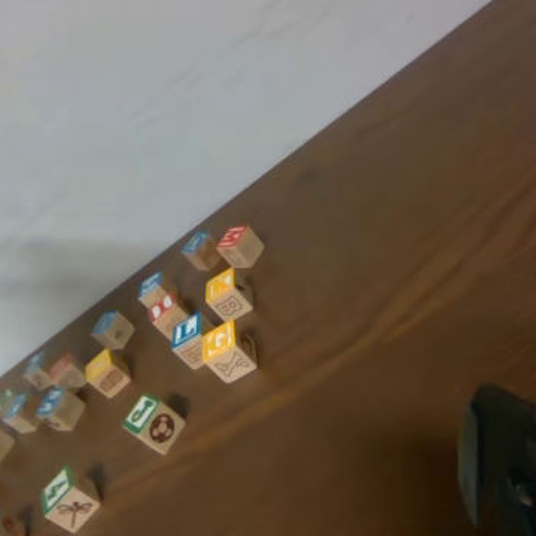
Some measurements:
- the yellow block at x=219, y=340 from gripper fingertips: 26.9 cm
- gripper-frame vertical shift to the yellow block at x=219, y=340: down: 13.0 cm
